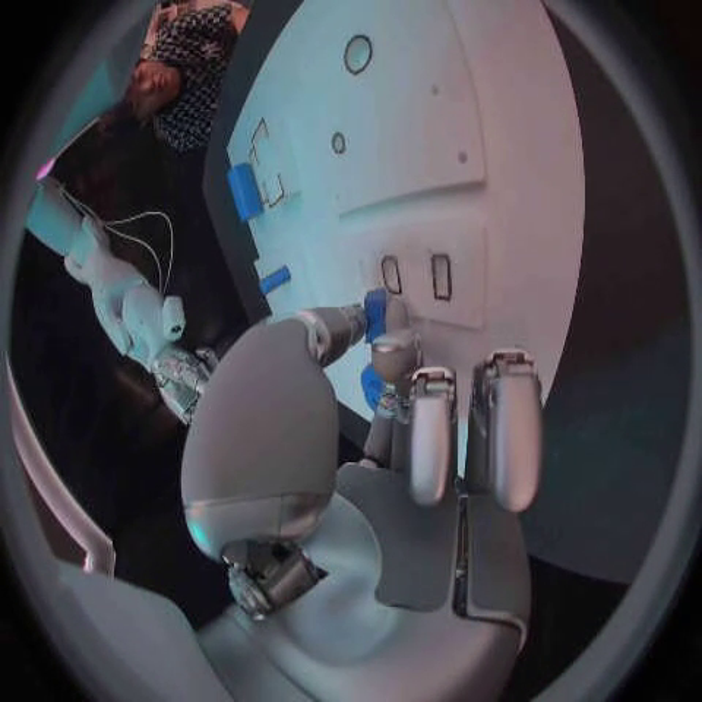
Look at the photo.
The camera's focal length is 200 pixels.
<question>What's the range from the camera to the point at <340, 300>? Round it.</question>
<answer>19 cm</answer>
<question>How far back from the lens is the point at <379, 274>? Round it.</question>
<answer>14 cm</answer>
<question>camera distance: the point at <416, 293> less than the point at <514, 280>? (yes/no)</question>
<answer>No</answer>
